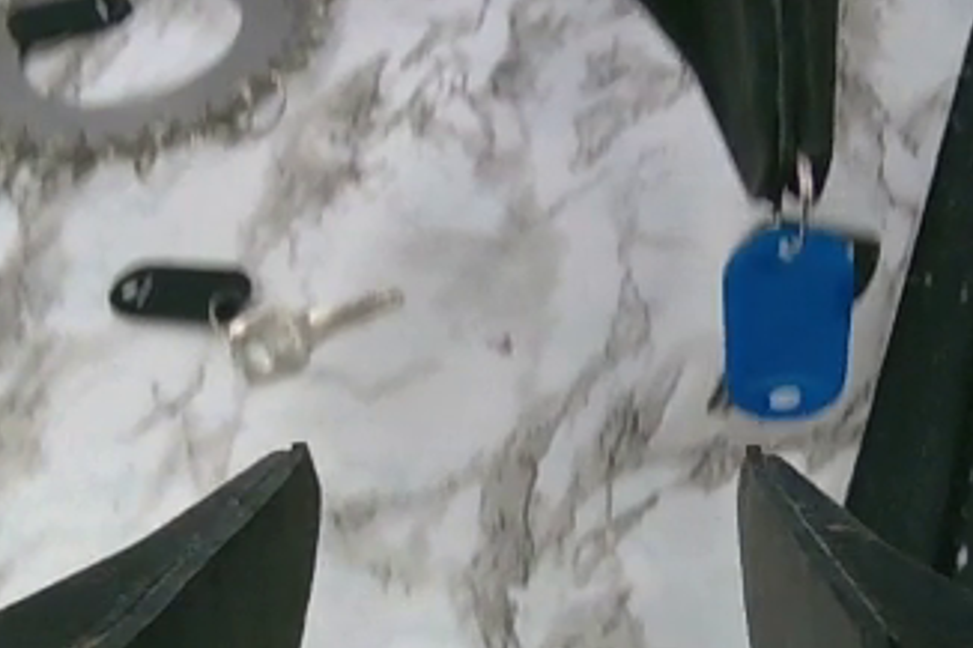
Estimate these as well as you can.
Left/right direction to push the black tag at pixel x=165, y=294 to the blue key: right.
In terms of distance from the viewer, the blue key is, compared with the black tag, closer.
